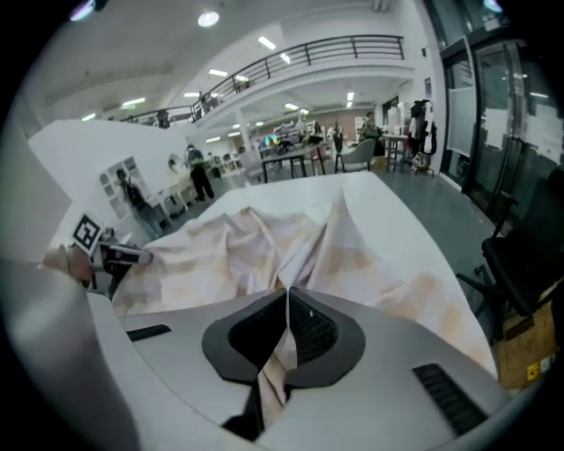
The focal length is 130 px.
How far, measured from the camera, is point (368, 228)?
0.25 m

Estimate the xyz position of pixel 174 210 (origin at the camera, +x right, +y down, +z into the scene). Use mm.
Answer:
(-3000, -366, 2867)

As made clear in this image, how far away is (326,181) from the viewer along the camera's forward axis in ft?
1.61

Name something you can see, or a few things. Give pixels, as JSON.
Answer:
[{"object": "cloth", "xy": [264, 247]}]

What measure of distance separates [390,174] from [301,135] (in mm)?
2000

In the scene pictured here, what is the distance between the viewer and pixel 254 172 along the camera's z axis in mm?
2693

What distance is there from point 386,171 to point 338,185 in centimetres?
296.8

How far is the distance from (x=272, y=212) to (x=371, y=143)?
5.245 feet

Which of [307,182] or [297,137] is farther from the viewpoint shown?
[297,137]

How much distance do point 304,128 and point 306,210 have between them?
1.75m

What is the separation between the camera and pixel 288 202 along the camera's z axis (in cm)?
42.2

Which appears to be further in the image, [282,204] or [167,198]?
[167,198]

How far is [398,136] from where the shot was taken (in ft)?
6.20

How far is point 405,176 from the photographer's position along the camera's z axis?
2.09 meters

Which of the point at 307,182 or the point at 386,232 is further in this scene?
the point at 307,182

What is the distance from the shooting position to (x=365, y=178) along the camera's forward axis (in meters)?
0.46

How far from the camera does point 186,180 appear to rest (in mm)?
2953

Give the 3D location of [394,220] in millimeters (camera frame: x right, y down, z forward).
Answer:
(233, -9, 249)
